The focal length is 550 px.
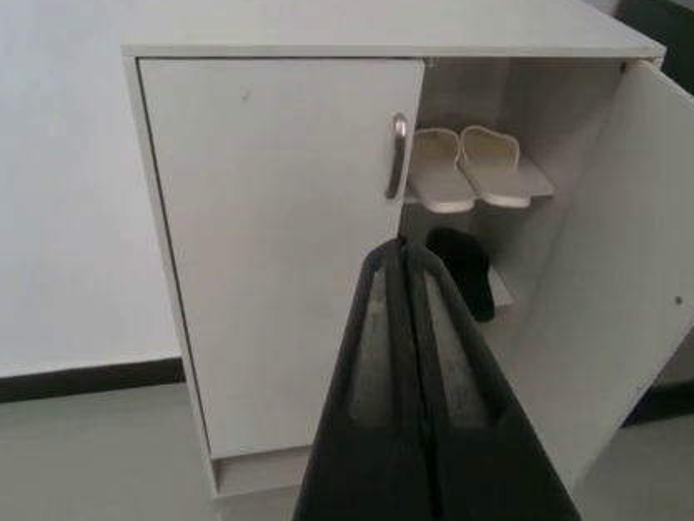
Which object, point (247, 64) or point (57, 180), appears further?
point (57, 180)

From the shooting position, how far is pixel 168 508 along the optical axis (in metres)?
0.881

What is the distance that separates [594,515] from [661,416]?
283mm

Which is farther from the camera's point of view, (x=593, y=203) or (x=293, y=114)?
(x=593, y=203)

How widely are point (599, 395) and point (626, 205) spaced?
245 millimetres

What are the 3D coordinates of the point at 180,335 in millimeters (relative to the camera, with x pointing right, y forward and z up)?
(-183, 600, -82)

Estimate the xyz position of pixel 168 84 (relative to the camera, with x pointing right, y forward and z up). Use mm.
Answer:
(-138, 432, 137)

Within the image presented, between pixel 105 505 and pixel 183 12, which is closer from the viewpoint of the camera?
pixel 183 12

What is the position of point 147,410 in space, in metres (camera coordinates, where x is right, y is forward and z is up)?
(-0.370, 1.006, -0.277)

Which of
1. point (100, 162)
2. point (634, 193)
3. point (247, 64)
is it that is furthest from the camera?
point (100, 162)

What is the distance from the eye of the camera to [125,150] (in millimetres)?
753

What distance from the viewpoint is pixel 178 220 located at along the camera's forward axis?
1.677 ft

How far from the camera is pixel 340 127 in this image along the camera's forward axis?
49.2cm

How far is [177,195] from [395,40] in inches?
9.13

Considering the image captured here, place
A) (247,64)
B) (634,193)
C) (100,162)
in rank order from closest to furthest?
(247,64), (634,193), (100,162)

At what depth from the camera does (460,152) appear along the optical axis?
2.303 feet

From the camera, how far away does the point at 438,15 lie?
21.19 inches

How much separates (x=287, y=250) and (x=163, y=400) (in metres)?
0.601

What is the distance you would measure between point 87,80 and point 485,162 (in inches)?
20.02

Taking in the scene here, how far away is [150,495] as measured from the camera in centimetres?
89.5

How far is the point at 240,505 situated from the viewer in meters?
0.897

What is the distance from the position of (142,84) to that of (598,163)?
0.493m

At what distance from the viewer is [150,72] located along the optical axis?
0.423m
